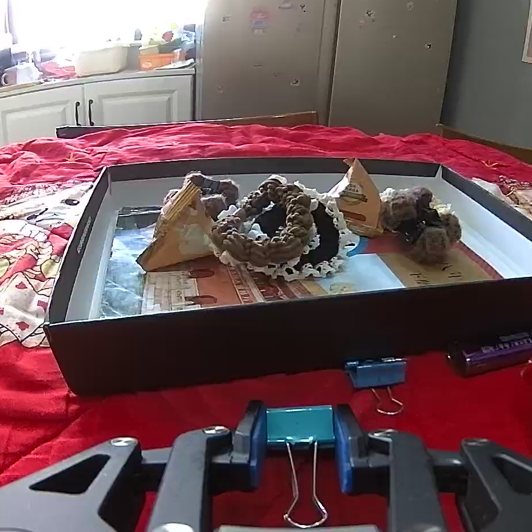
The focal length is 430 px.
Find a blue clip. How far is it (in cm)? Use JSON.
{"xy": [375, 372], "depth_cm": 19.3}
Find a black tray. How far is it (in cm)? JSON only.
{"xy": [332, 341], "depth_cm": 19.0}
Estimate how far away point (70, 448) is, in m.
0.148
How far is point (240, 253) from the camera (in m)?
0.230
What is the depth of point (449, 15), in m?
1.242
